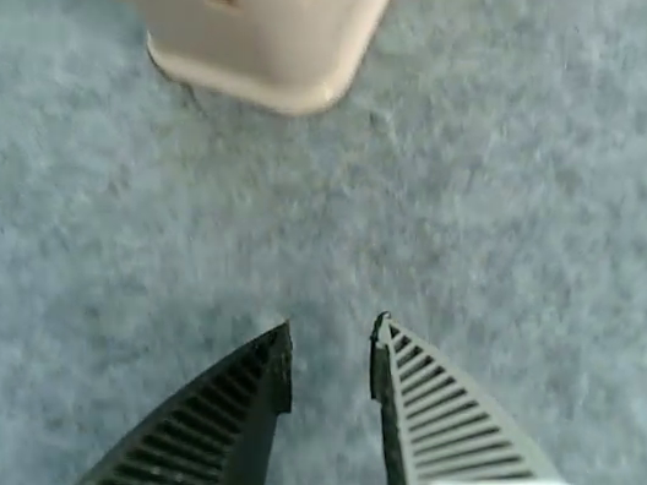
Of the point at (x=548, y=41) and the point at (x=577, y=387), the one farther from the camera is the point at (x=548, y=41).
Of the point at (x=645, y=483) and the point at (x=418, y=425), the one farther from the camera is the point at (x=645, y=483).
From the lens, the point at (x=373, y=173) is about 15.4 cm away.
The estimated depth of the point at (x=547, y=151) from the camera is 14.8 cm.
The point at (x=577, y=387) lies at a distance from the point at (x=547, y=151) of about 6.1 cm.
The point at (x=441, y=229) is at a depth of 14.6 cm.
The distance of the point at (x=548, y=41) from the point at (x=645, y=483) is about 11.6 cm.
